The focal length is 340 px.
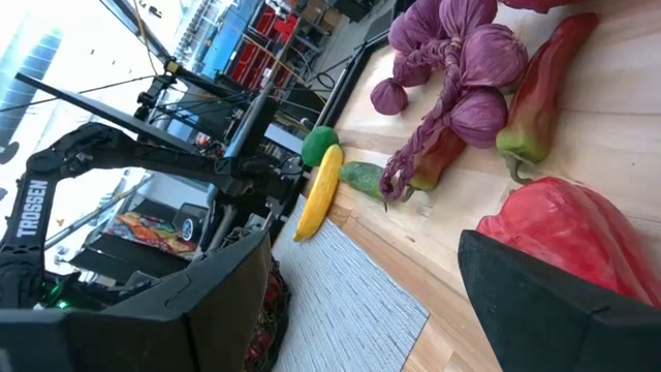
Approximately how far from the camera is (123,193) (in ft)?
12.218

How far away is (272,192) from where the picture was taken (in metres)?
0.734

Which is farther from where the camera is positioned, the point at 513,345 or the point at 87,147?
the point at 87,147

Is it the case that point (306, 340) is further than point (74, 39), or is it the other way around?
point (74, 39)

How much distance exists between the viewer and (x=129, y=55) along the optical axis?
3312 millimetres

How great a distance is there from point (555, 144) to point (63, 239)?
14.615 feet

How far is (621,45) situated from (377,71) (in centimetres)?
46.2

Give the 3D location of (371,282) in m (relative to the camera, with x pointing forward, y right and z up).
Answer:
(0.345, 0.039, -0.099)

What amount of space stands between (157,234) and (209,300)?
11.266 feet

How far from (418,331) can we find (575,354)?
215 millimetres

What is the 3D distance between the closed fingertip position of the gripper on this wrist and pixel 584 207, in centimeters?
9.5

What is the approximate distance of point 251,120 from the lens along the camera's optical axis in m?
1.056

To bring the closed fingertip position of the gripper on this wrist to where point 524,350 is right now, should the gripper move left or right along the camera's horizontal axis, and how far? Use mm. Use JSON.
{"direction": "right", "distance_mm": 32}

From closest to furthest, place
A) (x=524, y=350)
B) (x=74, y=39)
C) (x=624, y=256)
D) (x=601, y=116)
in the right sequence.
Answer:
(x=524, y=350), (x=624, y=256), (x=601, y=116), (x=74, y=39)

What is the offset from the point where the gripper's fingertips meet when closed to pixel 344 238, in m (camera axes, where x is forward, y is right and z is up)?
(0.337, 0.004, -0.051)

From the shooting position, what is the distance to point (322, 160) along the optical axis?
585 mm

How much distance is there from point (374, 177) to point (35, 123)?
11.944 ft

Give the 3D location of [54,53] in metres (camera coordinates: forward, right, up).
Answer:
(2.562, -2.140, 1.012)

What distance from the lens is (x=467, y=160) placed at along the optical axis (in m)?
0.301

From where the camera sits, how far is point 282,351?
1.457 ft

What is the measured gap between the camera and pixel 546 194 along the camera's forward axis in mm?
144

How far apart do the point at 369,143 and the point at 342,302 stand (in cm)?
24.9

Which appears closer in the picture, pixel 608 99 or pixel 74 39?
pixel 608 99

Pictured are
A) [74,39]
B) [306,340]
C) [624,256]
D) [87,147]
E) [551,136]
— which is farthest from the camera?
[74,39]

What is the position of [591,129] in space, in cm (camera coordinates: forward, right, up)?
(21.0, 16.2, 3.5)

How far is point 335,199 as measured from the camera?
538mm

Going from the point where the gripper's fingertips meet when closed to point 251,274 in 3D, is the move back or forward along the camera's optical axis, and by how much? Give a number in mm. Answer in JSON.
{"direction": "back", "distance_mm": 21}
